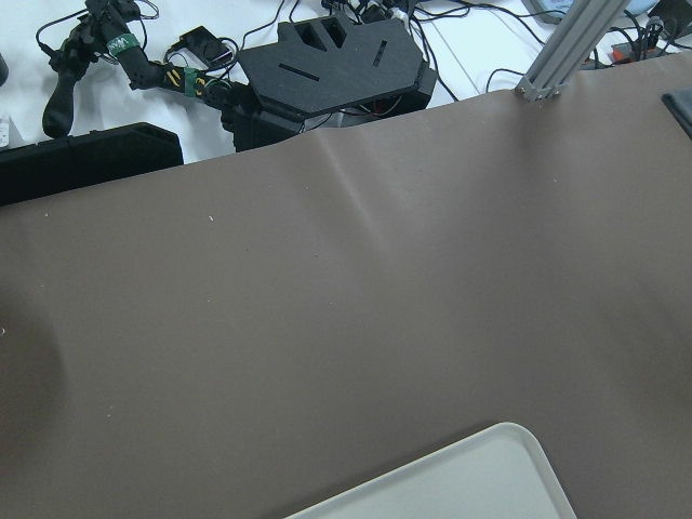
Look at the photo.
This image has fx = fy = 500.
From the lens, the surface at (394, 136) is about 64 centimeters away.
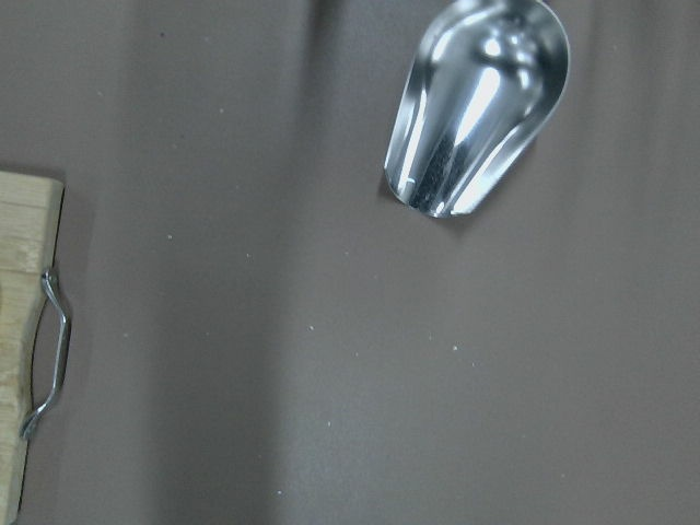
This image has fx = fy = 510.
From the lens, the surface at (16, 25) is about 35 centimeters away.
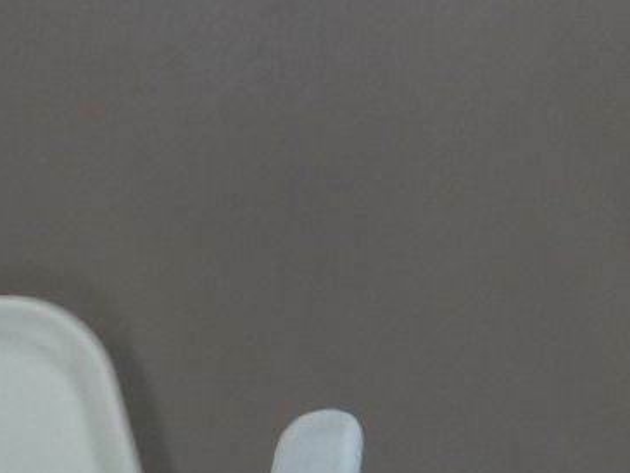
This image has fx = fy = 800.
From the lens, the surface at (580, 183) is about 34 centimeters away.
